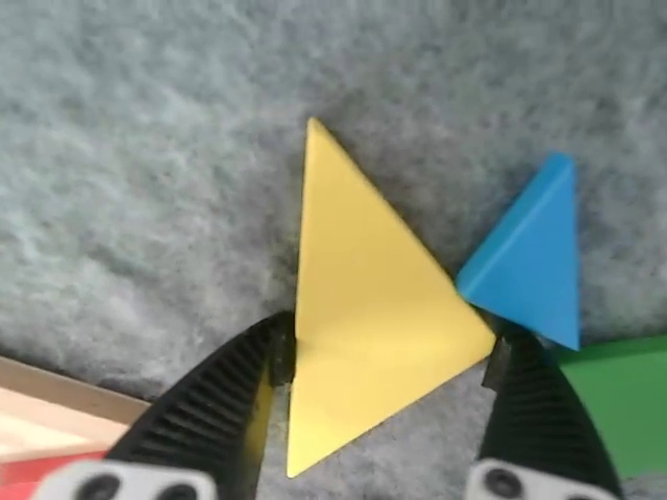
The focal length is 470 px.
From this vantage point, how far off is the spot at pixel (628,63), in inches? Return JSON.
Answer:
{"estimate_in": 3.4}
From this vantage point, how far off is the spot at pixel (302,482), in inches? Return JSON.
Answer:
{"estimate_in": 5.6}
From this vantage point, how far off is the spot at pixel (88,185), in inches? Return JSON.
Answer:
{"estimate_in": 3.9}
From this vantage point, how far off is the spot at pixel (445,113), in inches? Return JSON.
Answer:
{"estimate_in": 3.6}
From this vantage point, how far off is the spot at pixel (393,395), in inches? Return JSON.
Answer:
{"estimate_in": 4.6}
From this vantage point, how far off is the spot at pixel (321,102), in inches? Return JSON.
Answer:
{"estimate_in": 3.6}
